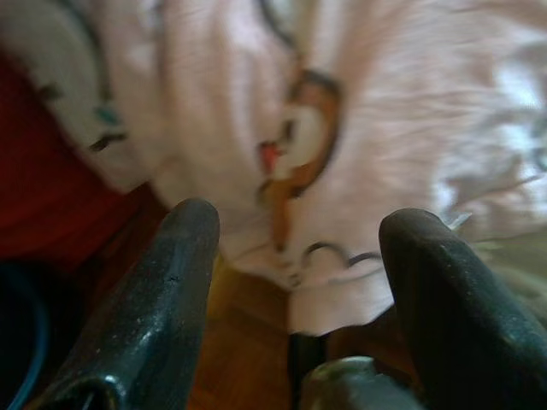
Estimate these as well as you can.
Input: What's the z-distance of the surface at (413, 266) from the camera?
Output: roughly 8.2 cm
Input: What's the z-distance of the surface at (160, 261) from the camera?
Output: roughly 6.7 cm
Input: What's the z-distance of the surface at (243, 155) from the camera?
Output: roughly 27.8 cm
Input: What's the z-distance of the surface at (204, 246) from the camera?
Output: roughly 8.6 cm
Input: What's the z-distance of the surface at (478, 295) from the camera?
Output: roughly 6.2 cm
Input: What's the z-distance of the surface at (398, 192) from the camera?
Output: roughly 22.1 cm
